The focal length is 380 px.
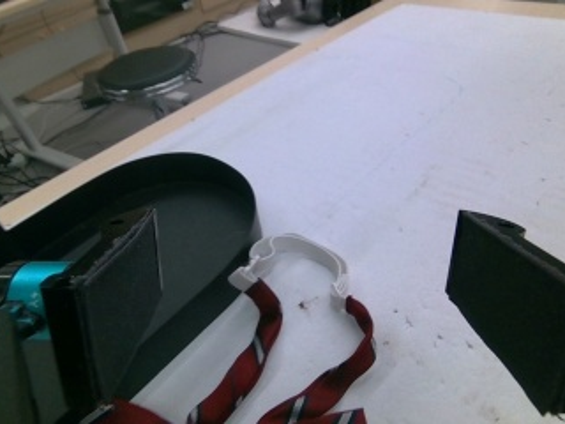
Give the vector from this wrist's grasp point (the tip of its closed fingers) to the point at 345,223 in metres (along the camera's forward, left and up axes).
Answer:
(0.156, -0.039, -0.001)

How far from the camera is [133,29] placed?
243.0 centimetres

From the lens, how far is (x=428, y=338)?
0.665 ft

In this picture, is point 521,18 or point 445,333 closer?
point 445,333

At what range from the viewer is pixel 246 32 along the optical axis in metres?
2.479

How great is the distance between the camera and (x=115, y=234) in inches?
3.30

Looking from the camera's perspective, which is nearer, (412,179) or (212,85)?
(412,179)

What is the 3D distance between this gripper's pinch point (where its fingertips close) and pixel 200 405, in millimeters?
118

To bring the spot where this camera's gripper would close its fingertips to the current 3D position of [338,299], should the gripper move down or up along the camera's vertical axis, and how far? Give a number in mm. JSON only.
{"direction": "down", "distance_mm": 41}

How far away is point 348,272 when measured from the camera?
235 millimetres

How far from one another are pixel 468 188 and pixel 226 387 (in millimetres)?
213

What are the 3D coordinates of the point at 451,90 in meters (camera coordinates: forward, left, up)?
(0.381, -0.165, 0.118)

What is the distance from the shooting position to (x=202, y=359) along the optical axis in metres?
0.209

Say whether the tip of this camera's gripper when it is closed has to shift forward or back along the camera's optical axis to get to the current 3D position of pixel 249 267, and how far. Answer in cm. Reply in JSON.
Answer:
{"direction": "forward", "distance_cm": 10.1}

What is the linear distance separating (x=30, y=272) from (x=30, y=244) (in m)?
0.244

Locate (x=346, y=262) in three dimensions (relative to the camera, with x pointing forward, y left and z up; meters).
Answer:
(0.245, -0.041, -0.032)

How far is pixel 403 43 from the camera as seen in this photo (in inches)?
18.86

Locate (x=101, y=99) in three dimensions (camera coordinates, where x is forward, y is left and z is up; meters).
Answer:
(2.049, 0.991, 0.613)

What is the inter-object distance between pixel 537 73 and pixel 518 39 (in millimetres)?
85

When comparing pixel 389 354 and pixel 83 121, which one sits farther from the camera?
pixel 83 121

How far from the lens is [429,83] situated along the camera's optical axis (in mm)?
396

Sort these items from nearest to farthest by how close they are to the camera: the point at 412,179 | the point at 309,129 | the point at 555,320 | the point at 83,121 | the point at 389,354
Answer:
the point at 555,320
the point at 389,354
the point at 412,179
the point at 309,129
the point at 83,121

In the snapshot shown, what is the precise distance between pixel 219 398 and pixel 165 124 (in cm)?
34.6

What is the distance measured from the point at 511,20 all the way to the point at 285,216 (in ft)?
1.393

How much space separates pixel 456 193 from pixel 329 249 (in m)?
0.108

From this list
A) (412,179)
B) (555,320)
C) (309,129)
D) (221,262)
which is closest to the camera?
(555,320)

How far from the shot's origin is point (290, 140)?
0.354 meters
